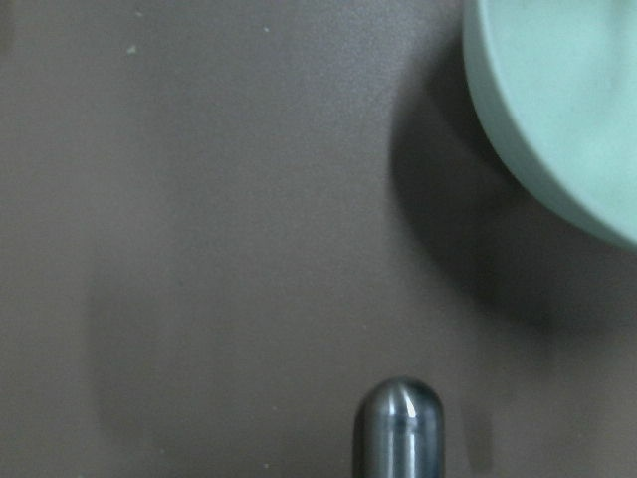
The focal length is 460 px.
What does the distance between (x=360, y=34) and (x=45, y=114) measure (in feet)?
0.369

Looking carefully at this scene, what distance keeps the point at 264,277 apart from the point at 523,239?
0.299 feet

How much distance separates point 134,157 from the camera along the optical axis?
6.22 inches

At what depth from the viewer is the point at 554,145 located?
15.7 cm

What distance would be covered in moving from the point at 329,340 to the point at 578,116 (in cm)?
11.5

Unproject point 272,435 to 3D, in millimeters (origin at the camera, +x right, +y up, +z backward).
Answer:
(-16, -67, -156)

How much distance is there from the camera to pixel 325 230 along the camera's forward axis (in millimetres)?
159

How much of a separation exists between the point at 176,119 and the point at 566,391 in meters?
0.165

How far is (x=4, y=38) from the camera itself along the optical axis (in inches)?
6.23

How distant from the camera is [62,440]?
154 mm

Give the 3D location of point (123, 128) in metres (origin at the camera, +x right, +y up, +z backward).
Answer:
(-0.067, 0.037, -0.158)

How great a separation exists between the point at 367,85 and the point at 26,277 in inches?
5.28

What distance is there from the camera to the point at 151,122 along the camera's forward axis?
6.25 inches

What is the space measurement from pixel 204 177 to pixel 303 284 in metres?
0.050

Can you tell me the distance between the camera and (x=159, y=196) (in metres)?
0.158

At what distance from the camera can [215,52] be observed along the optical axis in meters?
0.160

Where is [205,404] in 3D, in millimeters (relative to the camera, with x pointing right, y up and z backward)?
(-39, -56, -155)

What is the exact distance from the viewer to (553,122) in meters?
0.158
